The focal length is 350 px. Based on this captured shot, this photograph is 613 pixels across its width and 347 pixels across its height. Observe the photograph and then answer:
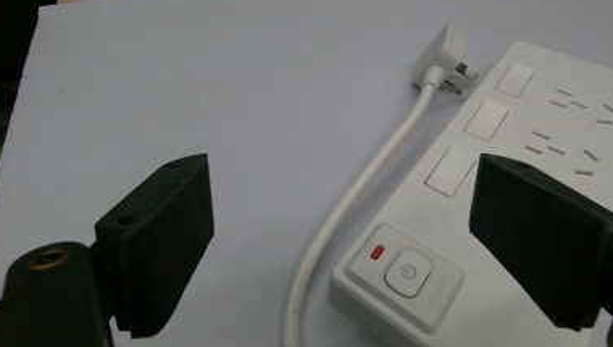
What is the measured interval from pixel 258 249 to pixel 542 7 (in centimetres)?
33.2

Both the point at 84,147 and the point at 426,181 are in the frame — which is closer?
the point at 426,181

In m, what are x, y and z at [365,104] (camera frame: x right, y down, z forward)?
(0.040, -0.047, 0.235)

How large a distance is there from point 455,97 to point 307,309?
0.172 meters

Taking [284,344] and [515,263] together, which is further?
[284,344]

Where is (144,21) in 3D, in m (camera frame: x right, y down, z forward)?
(-0.146, -0.137, 0.318)

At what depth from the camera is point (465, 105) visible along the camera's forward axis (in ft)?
0.630

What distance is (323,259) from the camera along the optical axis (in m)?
0.167

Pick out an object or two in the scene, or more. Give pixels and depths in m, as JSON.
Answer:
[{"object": "white plug", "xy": [447, 57], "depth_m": 0.213}, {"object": "small red light", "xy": [375, 252], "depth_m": 0.138}, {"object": "power button", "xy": [407, 271], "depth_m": 0.132}]

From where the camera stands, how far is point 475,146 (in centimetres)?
17.2

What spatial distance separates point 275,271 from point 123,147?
0.129m

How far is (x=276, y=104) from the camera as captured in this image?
0.785 ft

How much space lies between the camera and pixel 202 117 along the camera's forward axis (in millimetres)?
235

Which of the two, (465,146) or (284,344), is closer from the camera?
(284,344)

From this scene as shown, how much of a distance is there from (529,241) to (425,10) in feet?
0.944

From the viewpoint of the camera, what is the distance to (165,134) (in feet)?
0.741

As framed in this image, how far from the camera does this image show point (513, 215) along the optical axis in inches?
3.37

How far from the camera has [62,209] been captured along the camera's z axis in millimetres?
194
